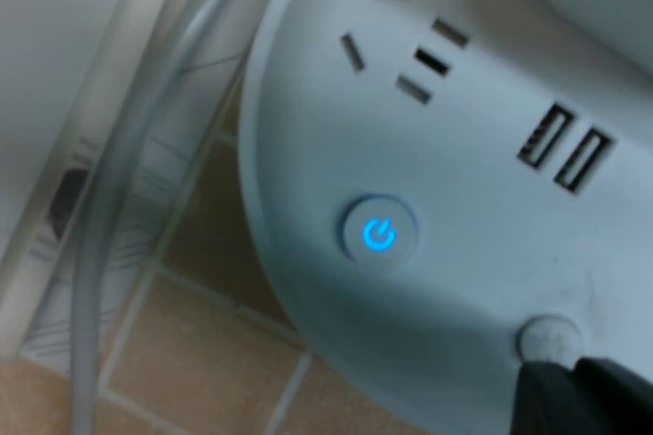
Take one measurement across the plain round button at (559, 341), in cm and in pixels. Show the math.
True size ≈ 1.4 cm
Endpoints: (518, 335), (584, 345)
Apparent size = √((584 − 518)² + (345 − 335)²) = 67 px
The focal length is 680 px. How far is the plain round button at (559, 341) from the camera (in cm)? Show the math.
Depth = focal length × true size / apparent size = 680 × 1.4 / 67 = 14.2 cm
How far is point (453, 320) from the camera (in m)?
0.14
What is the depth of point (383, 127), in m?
0.14
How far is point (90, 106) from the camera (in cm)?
14.9
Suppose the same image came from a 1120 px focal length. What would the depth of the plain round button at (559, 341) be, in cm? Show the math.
Depth = focal length × true size / apparent size = 1120 × 1.4 / 67 = 23.4 cm
